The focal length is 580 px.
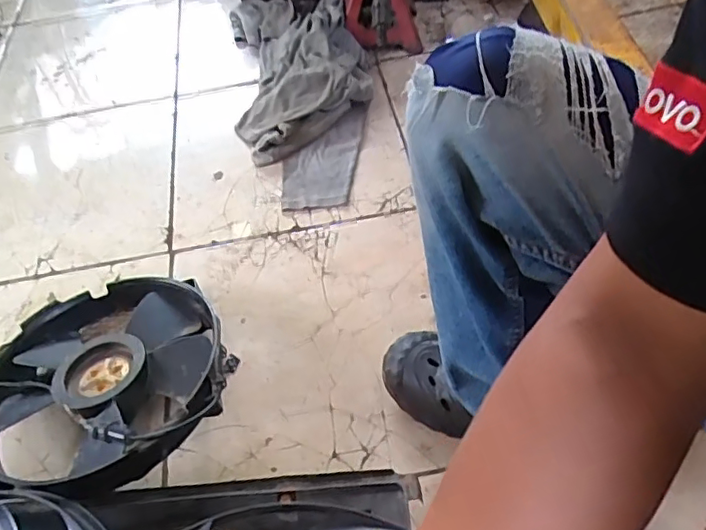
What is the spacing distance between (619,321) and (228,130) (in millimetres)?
1022

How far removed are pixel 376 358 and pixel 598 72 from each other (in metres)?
0.459

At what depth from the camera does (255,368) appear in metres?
0.752

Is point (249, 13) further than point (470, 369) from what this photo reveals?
Yes

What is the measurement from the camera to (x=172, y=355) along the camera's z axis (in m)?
0.684

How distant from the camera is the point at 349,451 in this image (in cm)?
68.3

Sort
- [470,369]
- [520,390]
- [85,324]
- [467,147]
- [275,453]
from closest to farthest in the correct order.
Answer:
1. [520,390]
2. [467,147]
3. [470,369]
4. [275,453]
5. [85,324]

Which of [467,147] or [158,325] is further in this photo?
[158,325]

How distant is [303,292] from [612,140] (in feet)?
1.687

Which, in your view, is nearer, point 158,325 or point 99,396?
point 99,396

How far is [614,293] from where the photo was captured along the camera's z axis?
0.264 m

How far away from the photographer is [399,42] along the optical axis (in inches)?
41.96

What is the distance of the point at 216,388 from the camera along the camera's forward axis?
647 mm

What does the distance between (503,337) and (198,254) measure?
0.515m

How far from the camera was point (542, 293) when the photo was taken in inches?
17.68

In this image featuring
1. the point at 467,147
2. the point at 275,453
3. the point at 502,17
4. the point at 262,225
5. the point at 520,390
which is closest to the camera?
the point at 520,390

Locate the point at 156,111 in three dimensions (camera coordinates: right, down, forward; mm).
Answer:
(-371, -290, 1091)

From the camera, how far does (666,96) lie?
0.800ft

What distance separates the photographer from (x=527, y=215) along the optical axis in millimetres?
390

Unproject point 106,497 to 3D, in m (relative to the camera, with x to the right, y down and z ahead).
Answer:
(-0.263, 0.248, 0.611)

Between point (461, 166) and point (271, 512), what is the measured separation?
15.54 inches

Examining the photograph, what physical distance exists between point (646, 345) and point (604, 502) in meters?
0.072

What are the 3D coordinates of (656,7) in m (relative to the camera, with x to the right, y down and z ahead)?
(0.529, -0.449, 1.030)
